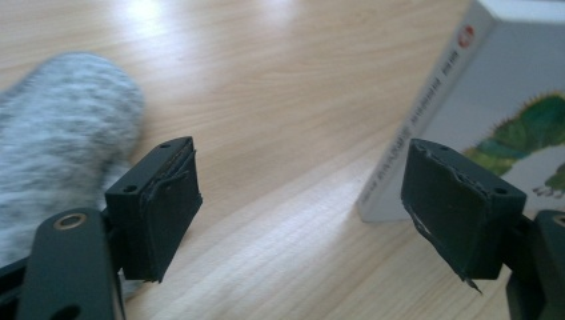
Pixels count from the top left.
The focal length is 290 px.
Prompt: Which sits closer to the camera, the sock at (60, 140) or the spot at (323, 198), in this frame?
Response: the sock at (60, 140)

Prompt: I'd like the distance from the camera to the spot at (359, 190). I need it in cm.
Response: ~19.7 centimetres

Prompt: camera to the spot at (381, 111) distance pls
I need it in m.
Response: ~0.248 metres

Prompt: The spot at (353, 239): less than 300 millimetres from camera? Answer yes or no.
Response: yes

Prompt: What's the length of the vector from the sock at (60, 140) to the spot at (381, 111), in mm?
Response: ~222 millimetres

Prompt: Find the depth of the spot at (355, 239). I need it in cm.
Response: ~17.5 centimetres

